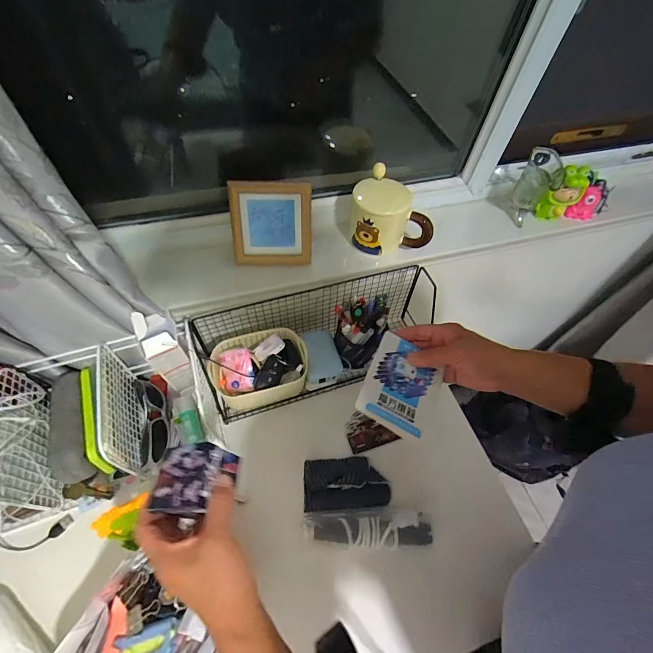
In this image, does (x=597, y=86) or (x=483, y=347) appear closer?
(x=483, y=347)

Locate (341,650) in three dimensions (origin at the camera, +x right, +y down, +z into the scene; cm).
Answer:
(1.2, 25.9, 26.9)

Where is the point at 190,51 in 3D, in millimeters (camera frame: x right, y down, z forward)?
(-380, -767, 939)

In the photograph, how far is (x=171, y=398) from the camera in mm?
578

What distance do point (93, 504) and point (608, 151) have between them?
3.740 ft

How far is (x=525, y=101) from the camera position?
526 mm

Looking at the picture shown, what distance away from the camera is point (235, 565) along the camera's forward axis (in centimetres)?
27.5

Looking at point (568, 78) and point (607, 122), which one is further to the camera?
point (607, 122)

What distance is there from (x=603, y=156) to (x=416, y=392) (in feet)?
2.356

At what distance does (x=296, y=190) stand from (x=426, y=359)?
0.299 metres

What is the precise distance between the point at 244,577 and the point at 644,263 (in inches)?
46.51

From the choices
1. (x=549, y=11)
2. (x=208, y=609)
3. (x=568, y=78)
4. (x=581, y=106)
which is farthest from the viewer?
(x=581, y=106)

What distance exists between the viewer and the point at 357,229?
534 mm

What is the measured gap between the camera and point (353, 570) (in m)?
0.477

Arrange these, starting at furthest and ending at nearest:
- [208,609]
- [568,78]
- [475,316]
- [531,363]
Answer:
[475,316] → [568,78] → [531,363] → [208,609]

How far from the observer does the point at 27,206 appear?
0.877ft

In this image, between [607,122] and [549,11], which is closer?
[549,11]

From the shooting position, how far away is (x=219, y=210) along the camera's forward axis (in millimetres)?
554

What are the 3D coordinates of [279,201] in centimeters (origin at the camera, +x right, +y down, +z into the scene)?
(-7.0, -18.6, 50.1)

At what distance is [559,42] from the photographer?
45.7cm

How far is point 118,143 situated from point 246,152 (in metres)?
0.451

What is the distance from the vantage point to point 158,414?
550mm

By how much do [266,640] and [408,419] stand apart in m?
0.212
